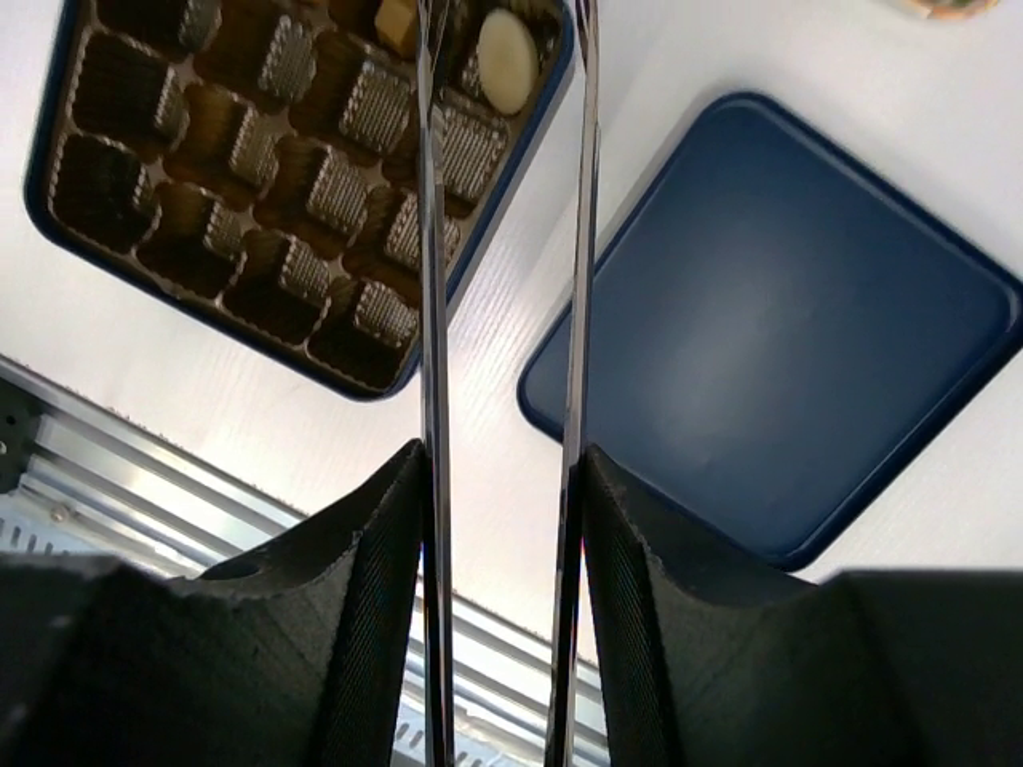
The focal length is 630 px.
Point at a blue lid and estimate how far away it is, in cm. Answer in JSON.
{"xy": [793, 326], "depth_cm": 30.1}
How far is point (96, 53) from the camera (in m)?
0.253
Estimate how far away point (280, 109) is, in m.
0.264
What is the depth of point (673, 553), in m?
0.083
